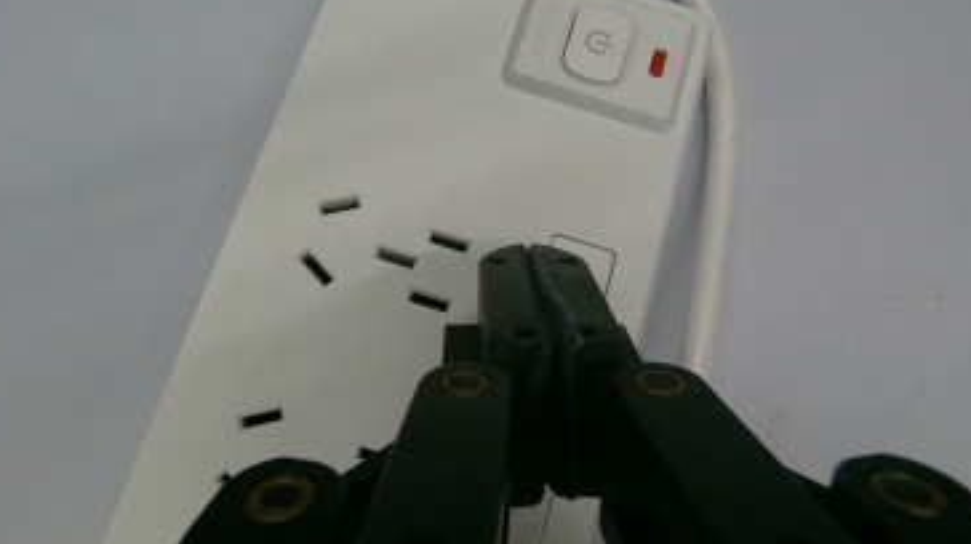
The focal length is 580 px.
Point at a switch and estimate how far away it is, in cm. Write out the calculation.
Pixel: (598, 41)
Edges: (569, 35), (625, 52)
Size in pixels = sqrt((625 - 569)**2 + (52 - 35)**2) = 59 px
Actual size ~ 1.3 cm
Depth = focal length * actual size / size in pixels = 580 * 1.3 / 59 = 12.8 cm
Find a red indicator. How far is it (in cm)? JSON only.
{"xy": [660, 60], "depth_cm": 12.4}
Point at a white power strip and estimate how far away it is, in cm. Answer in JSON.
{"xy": [489, 108], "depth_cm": 12.2}
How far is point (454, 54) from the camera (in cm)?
12.4
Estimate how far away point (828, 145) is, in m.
0.151
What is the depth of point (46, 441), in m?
0.127
